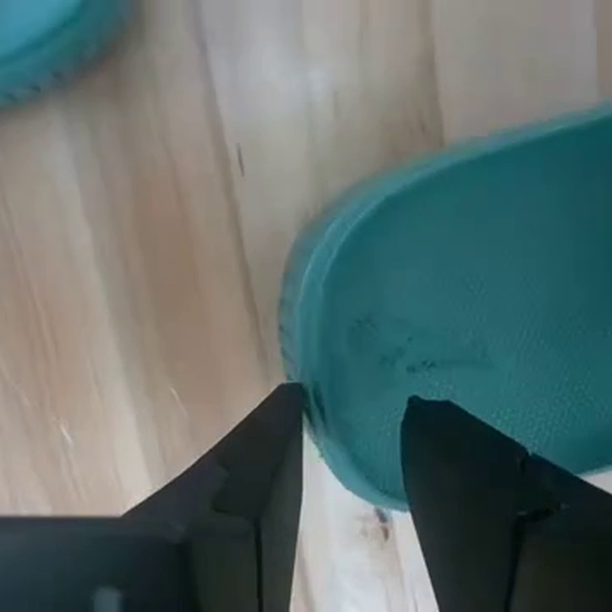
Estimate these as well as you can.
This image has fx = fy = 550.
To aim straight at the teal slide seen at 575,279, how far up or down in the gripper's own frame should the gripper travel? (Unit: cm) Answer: Up by 1.4 cm.
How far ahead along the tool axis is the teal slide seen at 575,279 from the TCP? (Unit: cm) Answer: 3.5 cm.
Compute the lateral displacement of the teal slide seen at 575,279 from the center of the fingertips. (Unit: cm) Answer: Right by 5.9 cm.
